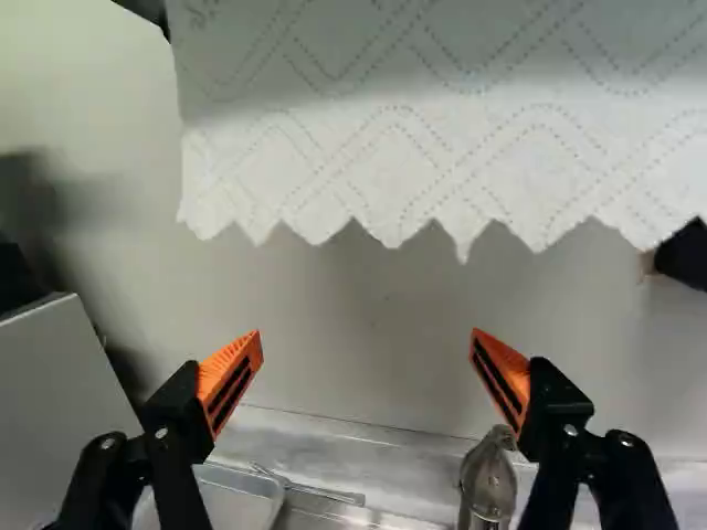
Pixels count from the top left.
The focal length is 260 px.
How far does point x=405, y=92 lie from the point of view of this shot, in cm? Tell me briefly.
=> Estimated at 8.0 centimetres.
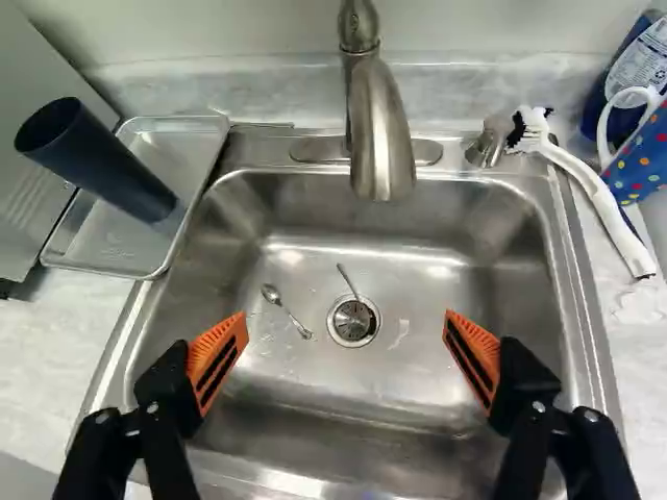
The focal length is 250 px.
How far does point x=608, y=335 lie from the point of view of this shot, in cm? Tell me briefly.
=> Estimated at 28.3 centimetres.
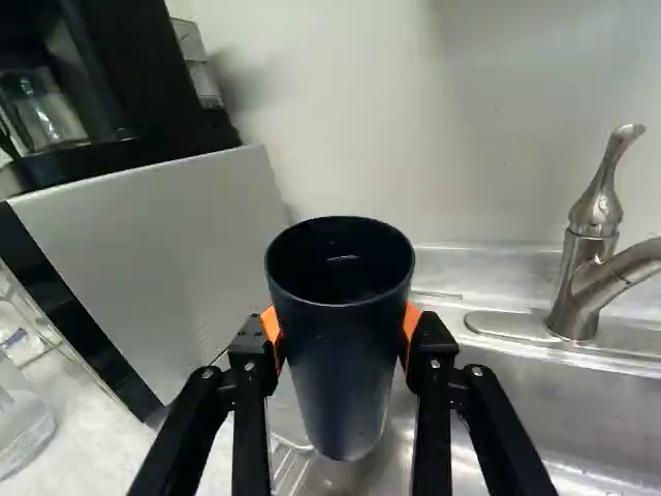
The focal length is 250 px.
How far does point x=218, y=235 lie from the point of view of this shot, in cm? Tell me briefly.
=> Estimated at 39.1 centimetres.
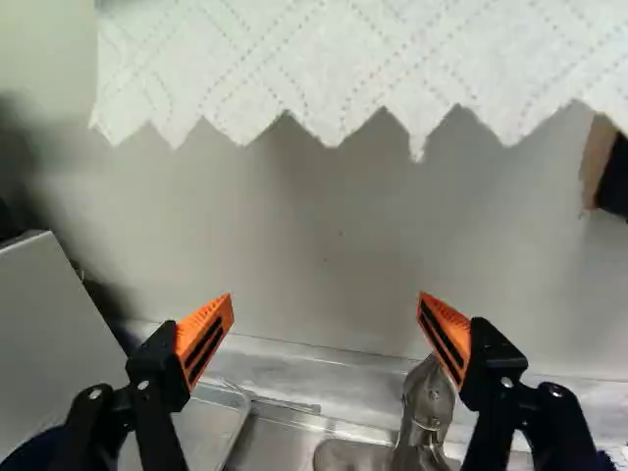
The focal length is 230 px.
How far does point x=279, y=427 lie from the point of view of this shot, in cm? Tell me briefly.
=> Estimated at 36.8 centimetres.
